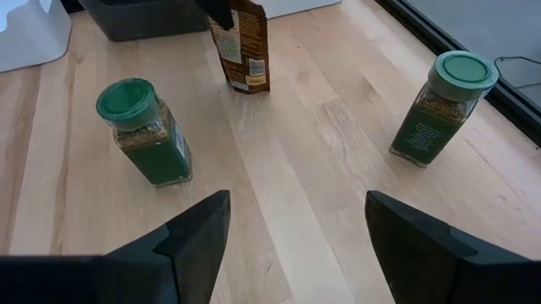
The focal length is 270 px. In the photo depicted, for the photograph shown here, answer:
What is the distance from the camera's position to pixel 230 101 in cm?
34.8

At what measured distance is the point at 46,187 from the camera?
11.43 inches

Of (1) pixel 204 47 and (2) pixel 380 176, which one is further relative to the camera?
(1) pixel 204 47

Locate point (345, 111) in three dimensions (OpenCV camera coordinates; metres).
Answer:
(0.088, -0.051, 0.329)

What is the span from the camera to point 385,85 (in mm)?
350

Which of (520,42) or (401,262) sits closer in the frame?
(401,262)

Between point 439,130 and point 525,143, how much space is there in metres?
0.139

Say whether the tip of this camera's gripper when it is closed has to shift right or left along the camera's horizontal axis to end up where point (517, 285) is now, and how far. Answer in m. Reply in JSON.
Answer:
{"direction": "right", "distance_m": 0.032}

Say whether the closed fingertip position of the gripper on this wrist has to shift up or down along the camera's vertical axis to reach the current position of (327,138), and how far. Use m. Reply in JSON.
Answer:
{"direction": "up", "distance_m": 0.036}

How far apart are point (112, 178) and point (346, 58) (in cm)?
33.1

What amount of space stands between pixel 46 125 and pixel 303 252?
1.142 feet

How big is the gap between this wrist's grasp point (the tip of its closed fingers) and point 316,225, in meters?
0.156

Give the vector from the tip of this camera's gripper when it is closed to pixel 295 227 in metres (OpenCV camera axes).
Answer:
(0.012, 0.050, 0.145)

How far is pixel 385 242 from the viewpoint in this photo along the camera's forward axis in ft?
0.298

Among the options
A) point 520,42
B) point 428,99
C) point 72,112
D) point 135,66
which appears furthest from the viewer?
point 520,42

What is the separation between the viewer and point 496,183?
0.876 feet

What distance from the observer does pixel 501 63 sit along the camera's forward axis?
5.170 feet

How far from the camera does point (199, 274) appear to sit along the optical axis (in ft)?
0.246

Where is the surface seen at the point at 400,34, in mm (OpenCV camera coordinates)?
(193, -179, 408)

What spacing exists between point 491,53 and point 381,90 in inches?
71.23

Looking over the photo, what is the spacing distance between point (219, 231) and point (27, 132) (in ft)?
1.247

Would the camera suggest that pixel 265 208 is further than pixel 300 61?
No

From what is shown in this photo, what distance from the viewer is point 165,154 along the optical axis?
0.242 m

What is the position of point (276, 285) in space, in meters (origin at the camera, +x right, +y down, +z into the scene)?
(0.004, 0.110, 0.228)

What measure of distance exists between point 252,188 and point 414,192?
160mm

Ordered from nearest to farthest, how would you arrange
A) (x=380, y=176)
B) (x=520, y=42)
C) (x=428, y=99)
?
(x=428, y=99)
(x=380, y=176)
(x=520, y=42)

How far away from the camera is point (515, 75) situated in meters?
1.506
